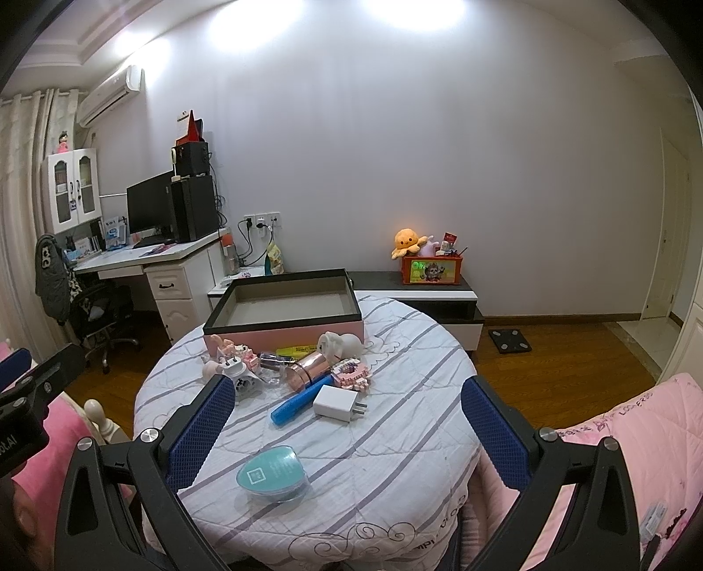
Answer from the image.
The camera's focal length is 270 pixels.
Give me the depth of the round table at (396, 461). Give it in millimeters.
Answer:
approx. 256 millimeters
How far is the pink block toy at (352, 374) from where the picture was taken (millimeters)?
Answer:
approx. 366 millimeters
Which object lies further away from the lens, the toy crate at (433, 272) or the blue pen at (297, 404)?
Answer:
the toy crate
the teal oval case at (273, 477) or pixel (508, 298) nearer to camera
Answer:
the teal oval case at (273, 477)
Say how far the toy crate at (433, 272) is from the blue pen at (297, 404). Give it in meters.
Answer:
approx. 1.243 meters
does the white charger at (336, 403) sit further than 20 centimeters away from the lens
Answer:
yes
